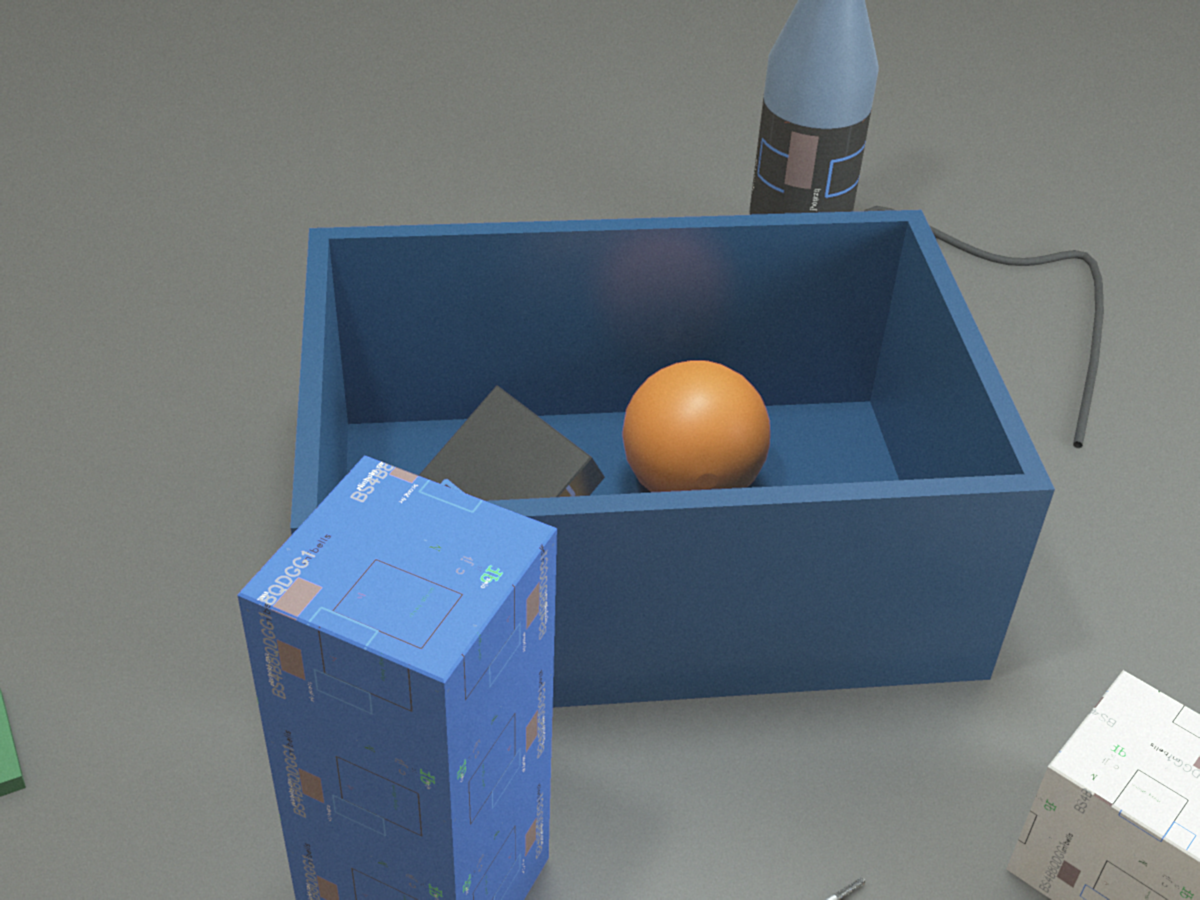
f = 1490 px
Operator: How far do you reckon the spot at pixel [1049, 539] is from the box at pixel [408, 691]?
Robot: Approximately 41.6 cm.
Operator: Depth estimate for the box at pixel [408, 691], please.
Robot: Approximately 43.3 cm.
Operator: State how much farther from the camera the spot at pixel [430, 310] is than the spot at pixel [670, 830].
Robot: Approximately 12.7 cm.
